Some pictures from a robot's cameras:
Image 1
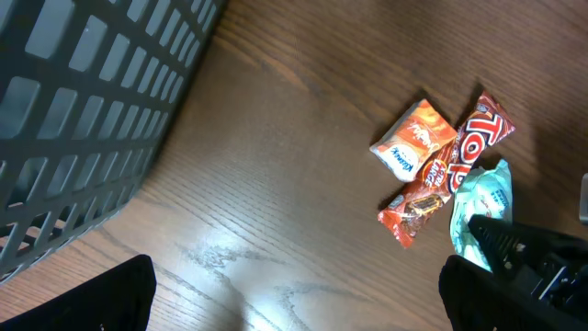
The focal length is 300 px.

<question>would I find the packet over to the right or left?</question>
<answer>Right</answer>
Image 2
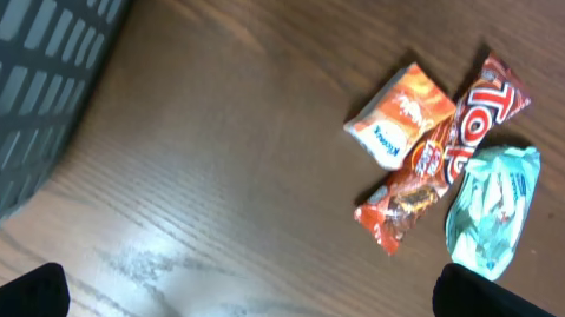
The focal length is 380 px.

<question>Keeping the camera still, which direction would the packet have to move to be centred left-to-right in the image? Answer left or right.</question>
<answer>Left</answer>
